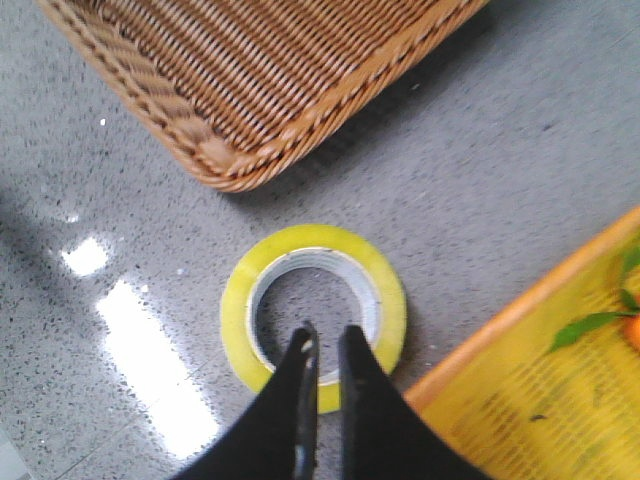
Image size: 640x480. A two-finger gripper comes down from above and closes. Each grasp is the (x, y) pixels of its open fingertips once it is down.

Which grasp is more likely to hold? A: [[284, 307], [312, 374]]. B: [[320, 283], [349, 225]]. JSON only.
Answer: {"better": "B", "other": "misses"}

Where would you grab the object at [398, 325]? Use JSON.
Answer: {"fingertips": [[281, 208], [292, 309]]}

